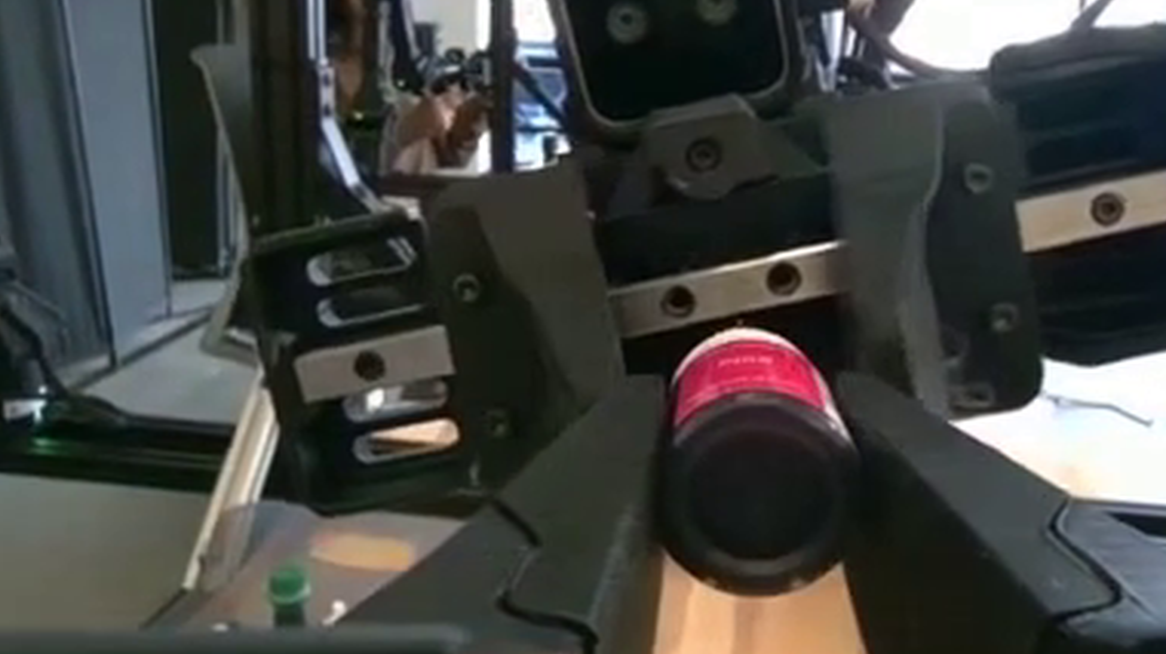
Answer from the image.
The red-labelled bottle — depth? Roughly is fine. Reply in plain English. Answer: Around 3 in.
